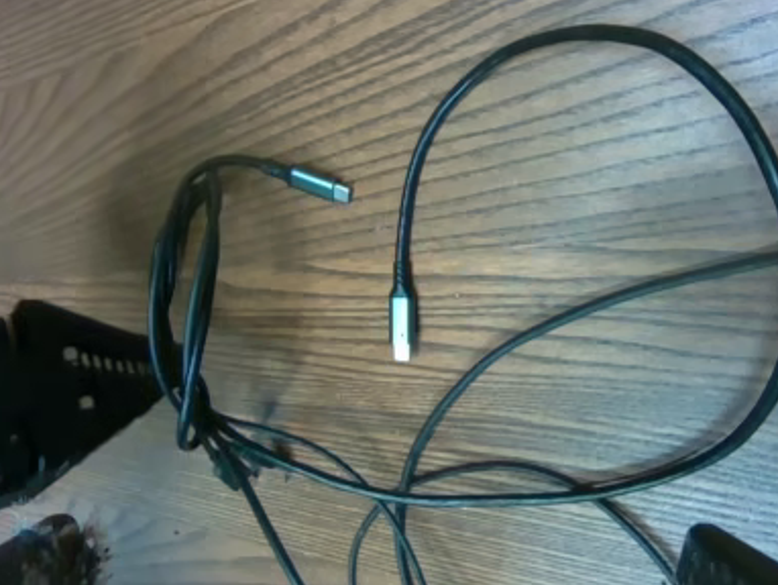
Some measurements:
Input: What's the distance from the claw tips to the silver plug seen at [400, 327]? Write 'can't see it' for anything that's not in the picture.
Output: approx. 20 centimeters
